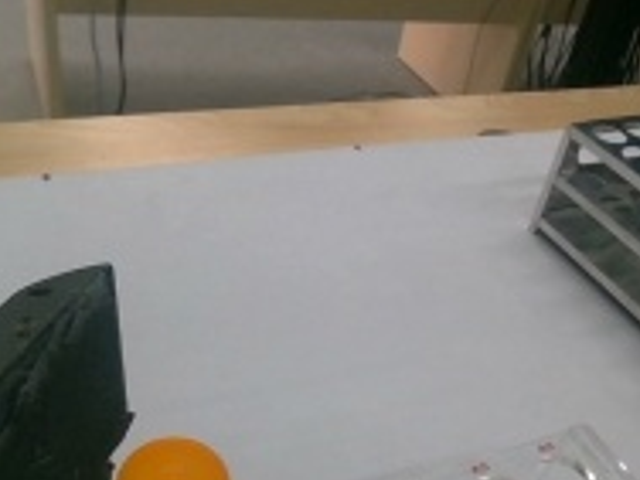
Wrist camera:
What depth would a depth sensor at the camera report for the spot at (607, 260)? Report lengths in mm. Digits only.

405

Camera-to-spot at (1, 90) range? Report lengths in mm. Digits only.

2019

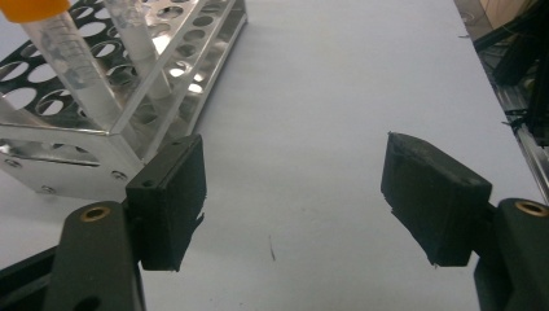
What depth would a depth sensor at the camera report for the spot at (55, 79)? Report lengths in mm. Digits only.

153

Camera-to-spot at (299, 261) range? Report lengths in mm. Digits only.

158

